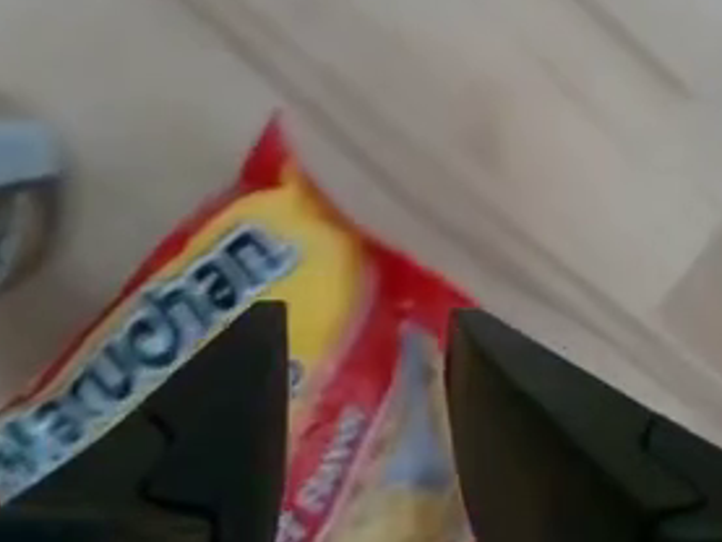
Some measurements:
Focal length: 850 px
From the camera's viewpoint, the farther of the spot at (x=514, y=457) and the spot at (x=590, y=19) is the spot at (x=590, y=19).
From the camera's viewpoint, the farther of the spot at (x=673, y=353) and the spot at (x=238, y=514) is the spot at (x=673, y=353).
From the camera's viewpoint, the farther of the spot at (x=637, y=413) and the spot at (x=426, y=178) is the spot at (x=426, y=178).
